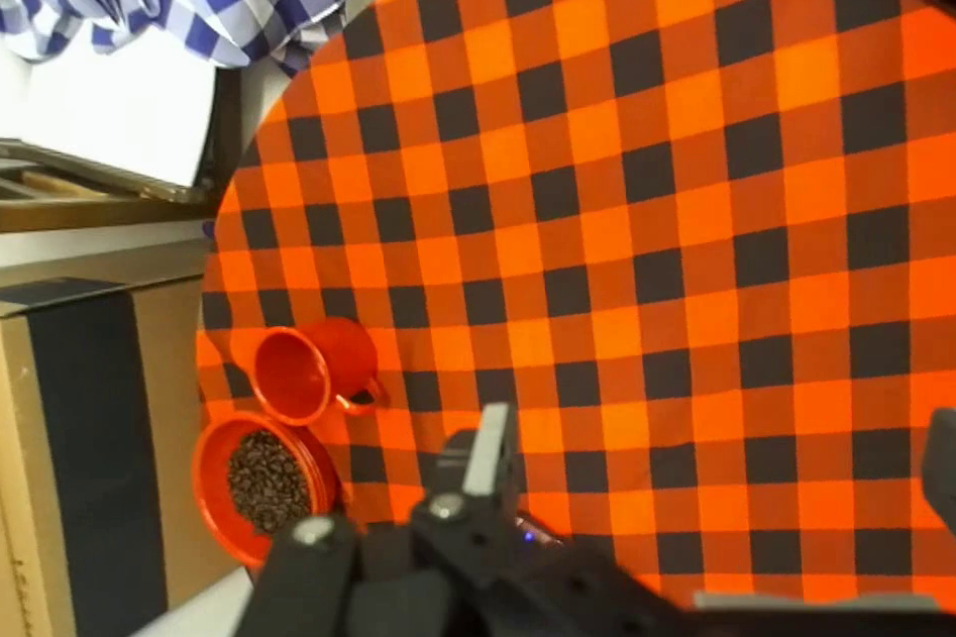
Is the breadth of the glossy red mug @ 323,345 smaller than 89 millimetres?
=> No.
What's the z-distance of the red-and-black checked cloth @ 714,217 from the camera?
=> 0.563 metres.
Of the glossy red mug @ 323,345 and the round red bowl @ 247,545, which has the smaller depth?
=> The glossy red mug.
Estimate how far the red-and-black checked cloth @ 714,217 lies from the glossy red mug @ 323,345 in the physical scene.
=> 0.354 metres.
